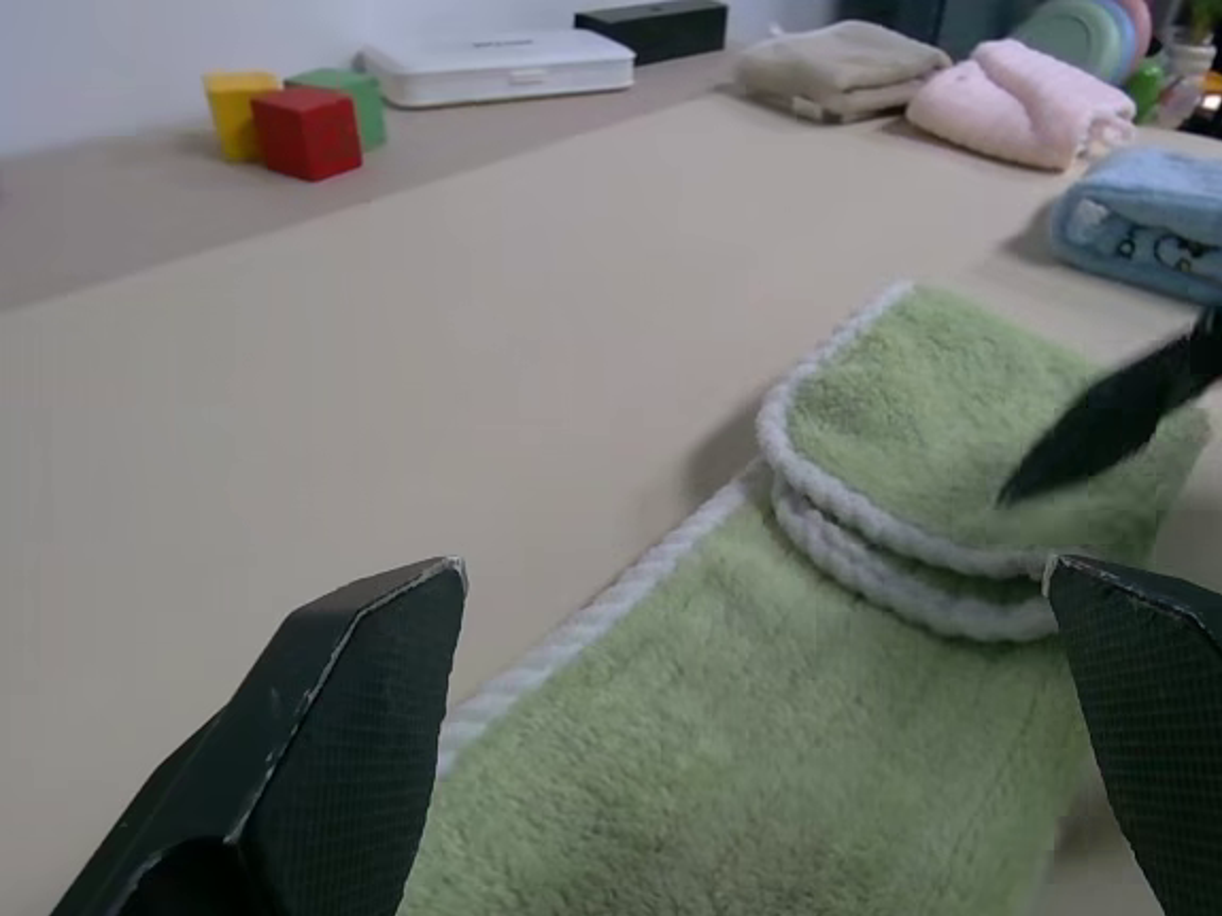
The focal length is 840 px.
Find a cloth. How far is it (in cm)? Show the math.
Position in the image: (853, 69)
Edges: (736, 71), (936, 71)
Size in the image = 936 - 736 = 200 px
Real size ≈ 15.9 cm
Depth = focal length * real size / size in the image = 840 * 15.9 / 200 = 66.8 cm
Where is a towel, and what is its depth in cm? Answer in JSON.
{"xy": [1012, 105], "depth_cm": 60.0}
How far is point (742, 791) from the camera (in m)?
0.181
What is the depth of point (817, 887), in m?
0.165
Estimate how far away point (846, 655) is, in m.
0.213
